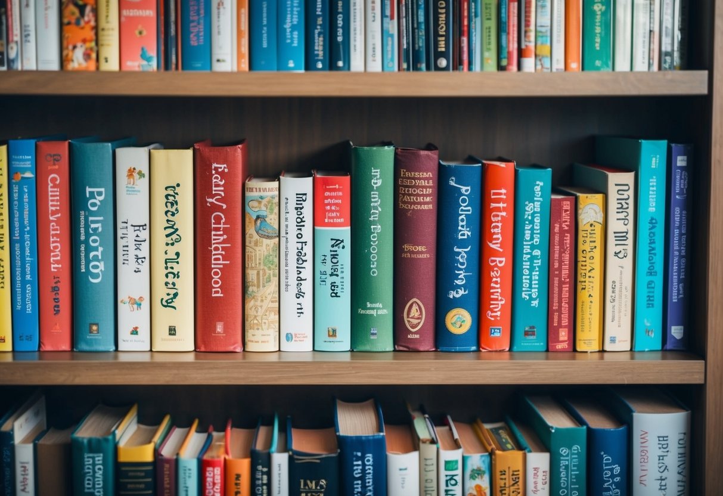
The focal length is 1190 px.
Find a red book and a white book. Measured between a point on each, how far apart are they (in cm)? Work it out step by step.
Red book: at (219, 245), depth ≈ 137.5 cm
White book: at (133, 247), depth ≈ 138.1 cm
Offset across the image ≈ 10.1 cm
Depth offset = 138.1 - 137.5 = 0.6 cm
Straight-line distance = sqrt(offset across the image^2 + depth offset^2) = sqrt(10.1^2 + 0.6^2) = 10.1 cm
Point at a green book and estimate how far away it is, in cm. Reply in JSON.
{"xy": [372, 248], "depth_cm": 138.8}
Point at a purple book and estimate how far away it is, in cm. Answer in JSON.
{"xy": [677, 247], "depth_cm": 138.9}
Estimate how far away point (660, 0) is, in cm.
136.7
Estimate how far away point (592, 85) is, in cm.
133.3
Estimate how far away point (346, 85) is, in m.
1.328
